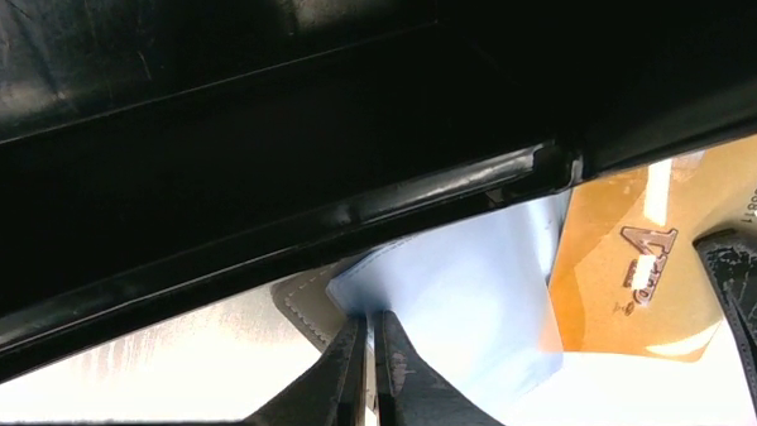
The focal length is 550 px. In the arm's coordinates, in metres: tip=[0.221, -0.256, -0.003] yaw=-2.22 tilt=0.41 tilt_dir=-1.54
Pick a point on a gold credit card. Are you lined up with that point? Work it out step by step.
Gold credit card: at (636, 306)
Where the gripper would land: (368, 320)
Gap right in the picture ≈ 0.075 m
Gap up in the picture ≈ -0.003 m
Picture right, in the arm's axes = (cos(yaw), sin(yaw)) = (cos(-2.22), sin(-2.22)) = (-0.605, -0.797)
Picture up, in the arm's axes = (-sin(yaw), cos(yaw)) = (0.797, -0.605)
Move = gap right · picture right + gap up · picture up = 0.075 · (-0.605, -0.797) + (-0.003) · (0.797, -0.605) = (-0.048, -0.058) m
Target = tip + move = (0.221, -0.256) + (-0.048, -0.058) = (0.173, -0.314) m
Distance to move = √((-0.048)² + (-0.058)²) = 0.075 m
Lined up (within 0.02 m)? 0.075 ≥ 0.02, so no
